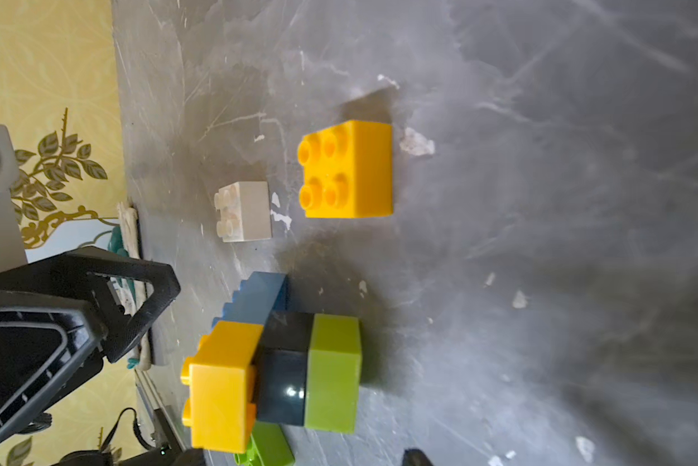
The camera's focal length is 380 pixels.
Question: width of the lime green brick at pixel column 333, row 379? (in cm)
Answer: 1.9

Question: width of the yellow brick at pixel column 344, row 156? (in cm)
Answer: 3.4

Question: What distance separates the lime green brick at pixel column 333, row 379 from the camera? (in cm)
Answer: 13.9

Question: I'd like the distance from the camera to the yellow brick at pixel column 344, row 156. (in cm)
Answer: 13.5

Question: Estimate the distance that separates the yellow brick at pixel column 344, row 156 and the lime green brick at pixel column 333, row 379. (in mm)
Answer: 76

